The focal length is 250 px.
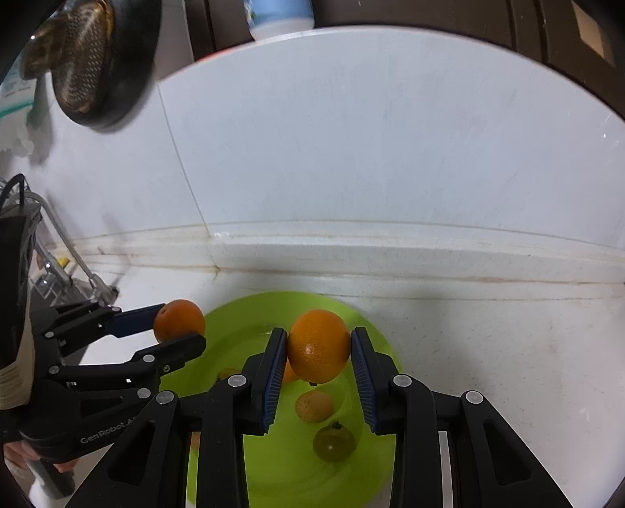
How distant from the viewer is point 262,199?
24.1 cm

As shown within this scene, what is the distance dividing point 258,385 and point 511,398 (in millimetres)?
211

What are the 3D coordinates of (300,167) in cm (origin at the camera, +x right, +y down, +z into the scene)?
(-1.1, -7.7, 21.1)

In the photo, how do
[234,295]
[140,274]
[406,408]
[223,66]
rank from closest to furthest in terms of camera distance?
[406,408], [223,66], [234,295], [140,274]

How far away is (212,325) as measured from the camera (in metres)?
0.217

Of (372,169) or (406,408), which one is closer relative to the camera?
(406,408)

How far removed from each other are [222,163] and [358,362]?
21.4cm

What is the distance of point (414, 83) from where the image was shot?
0.142m

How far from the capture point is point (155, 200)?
0.870ft

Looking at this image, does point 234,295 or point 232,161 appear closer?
point 232,161

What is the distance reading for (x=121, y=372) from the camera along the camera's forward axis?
85 millimetres

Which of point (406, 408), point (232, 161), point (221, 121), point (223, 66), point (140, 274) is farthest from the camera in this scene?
point (140, 274)

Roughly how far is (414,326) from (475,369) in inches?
2.90

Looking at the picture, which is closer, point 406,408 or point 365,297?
point 406,408

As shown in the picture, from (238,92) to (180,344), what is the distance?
197mm

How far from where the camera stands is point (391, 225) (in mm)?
232

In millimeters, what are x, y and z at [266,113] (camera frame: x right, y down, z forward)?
(-39, -119, 181)

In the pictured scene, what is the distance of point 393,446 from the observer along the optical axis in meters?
0.119

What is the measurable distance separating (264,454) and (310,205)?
222 millimetres

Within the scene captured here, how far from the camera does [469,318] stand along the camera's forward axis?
201 millimetres

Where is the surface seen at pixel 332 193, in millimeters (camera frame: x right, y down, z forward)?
(18, -57, 223)

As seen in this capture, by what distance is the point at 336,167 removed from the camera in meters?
0.205

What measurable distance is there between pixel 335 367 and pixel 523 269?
25.7 cm
